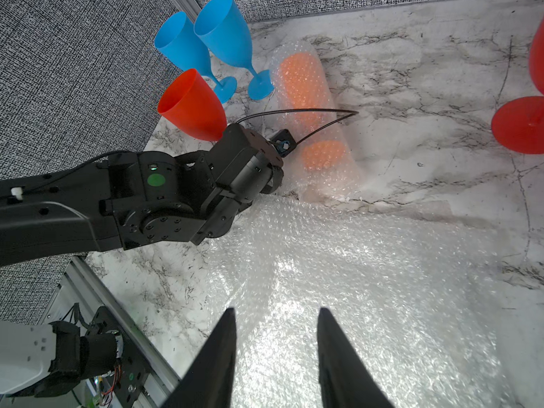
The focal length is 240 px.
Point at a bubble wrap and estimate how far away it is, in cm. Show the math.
Position in the image: (394, 272)
Opposite edges: (207, 301), (489, 303)
Size in pixels = √((489 − 207)² + (303 − 301)²) = 282 px
Physical size ≈ 38.9 cm
Depth = focal length × physical size ÷ size in pixels = 240 × 38.9 ÷ 282 = 33.1 cm
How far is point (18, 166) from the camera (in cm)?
53.4
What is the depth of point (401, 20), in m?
0.440
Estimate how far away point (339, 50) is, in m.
0.483
